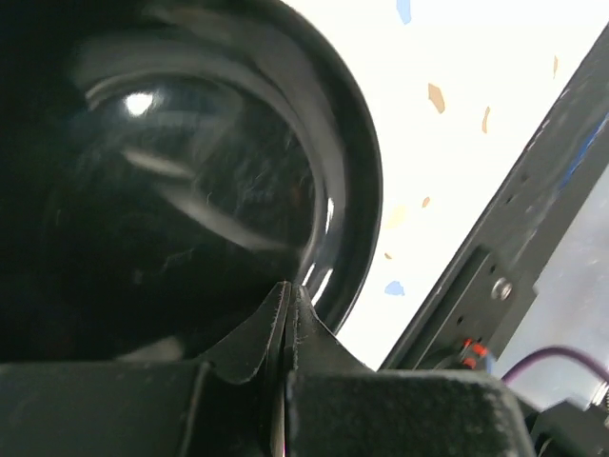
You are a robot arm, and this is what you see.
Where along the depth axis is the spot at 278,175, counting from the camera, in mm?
146 mm

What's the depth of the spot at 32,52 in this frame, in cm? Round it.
10 cm

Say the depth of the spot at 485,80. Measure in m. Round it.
0.20 m

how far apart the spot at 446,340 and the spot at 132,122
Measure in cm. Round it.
21 cm

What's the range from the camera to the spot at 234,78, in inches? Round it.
5 in

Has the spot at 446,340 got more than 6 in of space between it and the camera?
Yes

